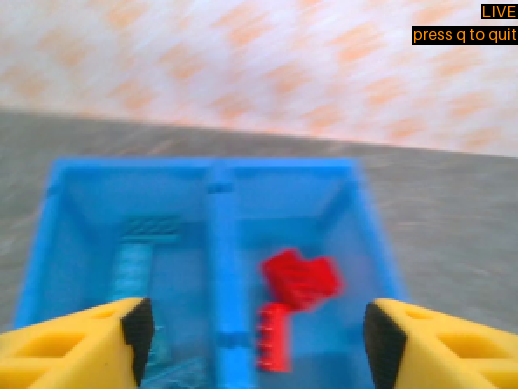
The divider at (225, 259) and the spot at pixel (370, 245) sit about 15 centimeters from each other.
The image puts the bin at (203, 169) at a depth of 32 centimeters.
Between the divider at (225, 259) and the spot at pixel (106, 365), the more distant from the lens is the divider at (225, 259).
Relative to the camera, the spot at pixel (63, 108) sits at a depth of 47 centimeters.
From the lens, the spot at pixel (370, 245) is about 31 centimeters away.
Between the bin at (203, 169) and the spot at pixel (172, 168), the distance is 3 centimeters.
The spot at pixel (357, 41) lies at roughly 39 centimeters from the camera.
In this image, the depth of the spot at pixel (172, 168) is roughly 31 centimeters.
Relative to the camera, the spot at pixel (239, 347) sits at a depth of 23 centimeters.
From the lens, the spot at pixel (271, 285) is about 36 centimeters away.
